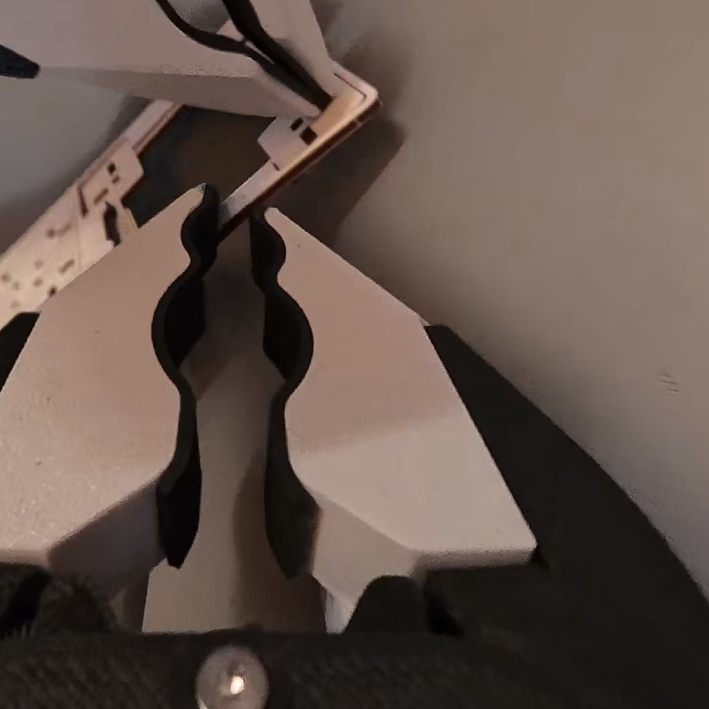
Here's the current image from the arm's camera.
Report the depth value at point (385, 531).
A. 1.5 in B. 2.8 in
B
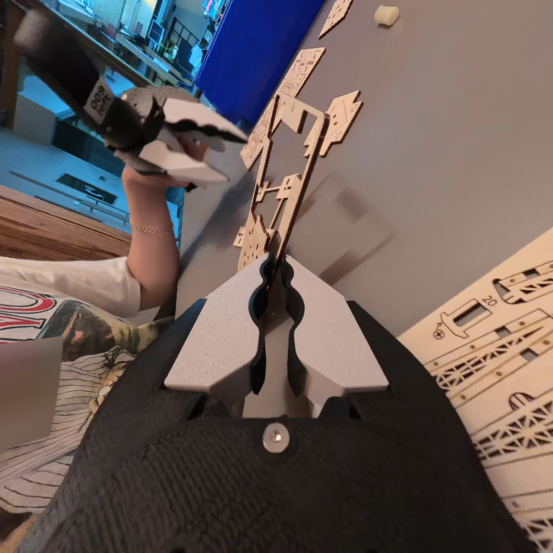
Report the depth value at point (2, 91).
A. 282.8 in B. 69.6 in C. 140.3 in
C
